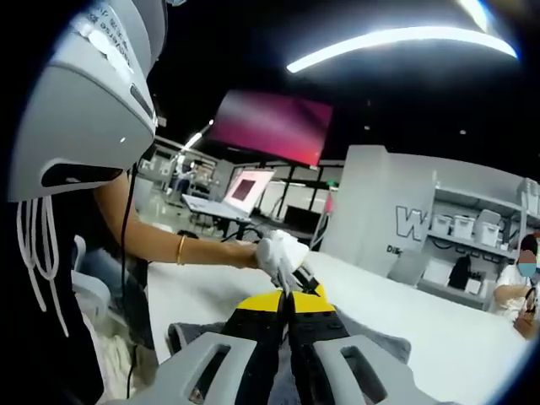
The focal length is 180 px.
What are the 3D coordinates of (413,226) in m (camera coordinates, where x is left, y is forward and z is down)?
(-1.953, 2.055, 0.235)

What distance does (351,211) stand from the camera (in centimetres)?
277.4

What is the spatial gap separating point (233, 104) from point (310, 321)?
1.006 metres

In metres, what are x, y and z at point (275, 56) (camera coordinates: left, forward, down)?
(0.055, 1.757, -2.086)

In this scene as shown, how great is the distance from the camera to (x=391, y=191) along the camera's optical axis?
241.0cm

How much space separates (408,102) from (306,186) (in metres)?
2.955

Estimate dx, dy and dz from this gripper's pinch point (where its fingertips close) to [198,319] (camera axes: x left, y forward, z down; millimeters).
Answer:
(129, 78, 104)

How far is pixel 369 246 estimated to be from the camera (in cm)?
244.9

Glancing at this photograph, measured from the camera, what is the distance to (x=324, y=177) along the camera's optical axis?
393.3cm

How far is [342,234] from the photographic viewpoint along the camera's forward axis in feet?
9.126

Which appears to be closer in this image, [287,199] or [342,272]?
[342,272]

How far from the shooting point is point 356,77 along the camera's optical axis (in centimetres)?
172.1

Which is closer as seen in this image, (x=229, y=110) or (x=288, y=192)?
(x=229, y=110)

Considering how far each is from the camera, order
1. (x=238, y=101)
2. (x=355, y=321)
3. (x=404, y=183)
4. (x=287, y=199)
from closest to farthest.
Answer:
(x=355, y=321), (x=238, y=101), (x=404, y=183), (x=287, y=199)

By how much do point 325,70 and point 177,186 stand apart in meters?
4.130

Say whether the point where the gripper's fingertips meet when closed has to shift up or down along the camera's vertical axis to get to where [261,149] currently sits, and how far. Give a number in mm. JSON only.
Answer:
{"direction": "up", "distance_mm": 332}

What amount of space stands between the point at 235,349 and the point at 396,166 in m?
3.156

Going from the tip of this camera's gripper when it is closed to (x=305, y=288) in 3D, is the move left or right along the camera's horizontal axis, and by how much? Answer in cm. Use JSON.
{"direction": "right", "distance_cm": 4.1}

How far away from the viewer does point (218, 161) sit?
4274 mm

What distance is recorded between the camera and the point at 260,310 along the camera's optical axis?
0.278 feet

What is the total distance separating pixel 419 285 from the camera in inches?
55.01

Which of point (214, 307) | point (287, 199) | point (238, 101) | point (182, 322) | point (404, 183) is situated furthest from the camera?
point (287, 199)

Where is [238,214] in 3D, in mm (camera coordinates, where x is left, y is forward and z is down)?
(178, 761, 19)

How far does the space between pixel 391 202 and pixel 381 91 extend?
1676mm

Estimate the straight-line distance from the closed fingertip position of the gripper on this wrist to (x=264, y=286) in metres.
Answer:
0.322

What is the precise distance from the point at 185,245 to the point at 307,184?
4070mm

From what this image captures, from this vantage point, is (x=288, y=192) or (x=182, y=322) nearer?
(x=182, y=322)
